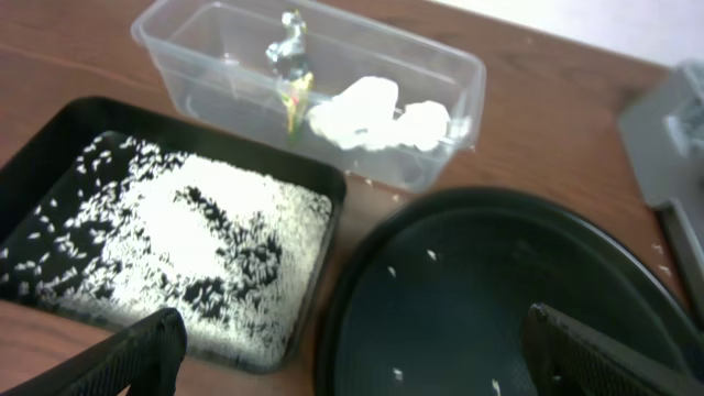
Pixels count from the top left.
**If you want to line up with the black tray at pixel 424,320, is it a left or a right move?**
Right.

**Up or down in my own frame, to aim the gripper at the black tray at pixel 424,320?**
Down.

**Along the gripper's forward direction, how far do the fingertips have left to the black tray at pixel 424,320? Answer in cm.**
16.4 cm.

